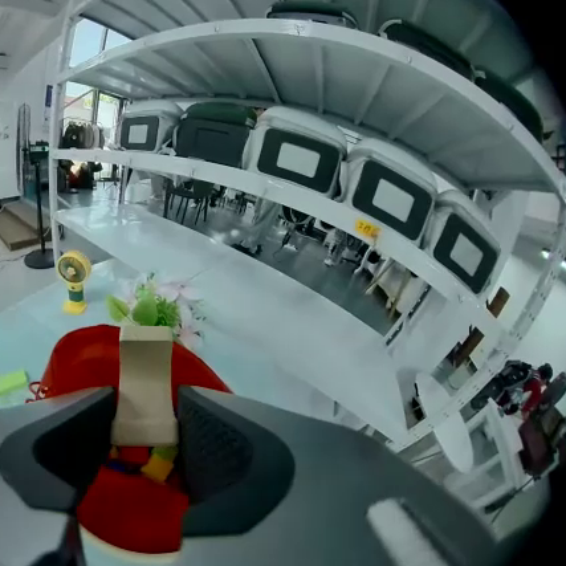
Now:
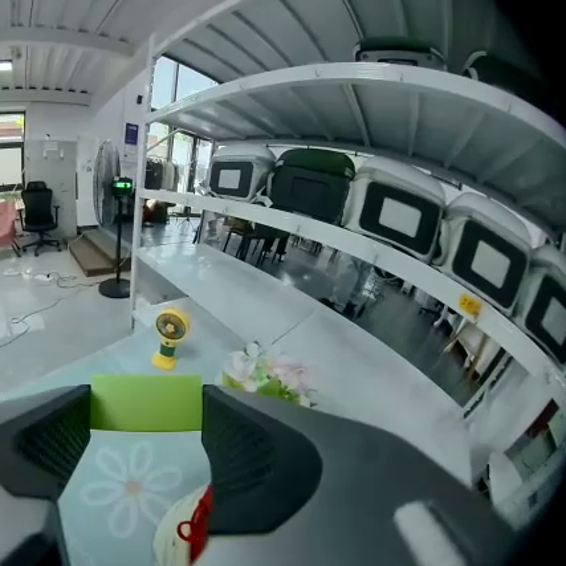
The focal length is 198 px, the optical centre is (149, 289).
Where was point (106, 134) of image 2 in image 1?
[25, 98]
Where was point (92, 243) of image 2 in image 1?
[14, 215]
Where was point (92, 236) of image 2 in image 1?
[13, 208]
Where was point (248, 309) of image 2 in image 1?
[163, 257]
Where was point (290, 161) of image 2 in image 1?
[194, 113]
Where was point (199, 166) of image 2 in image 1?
hidden
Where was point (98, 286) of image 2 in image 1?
[23, 259]
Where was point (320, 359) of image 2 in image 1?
[230, 295]
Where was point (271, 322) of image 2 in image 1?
[184, 267]
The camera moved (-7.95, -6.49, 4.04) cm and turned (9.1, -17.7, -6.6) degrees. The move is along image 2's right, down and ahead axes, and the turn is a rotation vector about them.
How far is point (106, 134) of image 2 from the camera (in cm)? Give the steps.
Match in image 1: (25, 98)
Lens distortion: too large to triangulate
Depth ~ 332.2 cm
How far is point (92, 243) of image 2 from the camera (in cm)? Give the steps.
Match in image 1: (14, 215)
Lens distortion: too large to triangulate
Depth ~ 312.0 cm
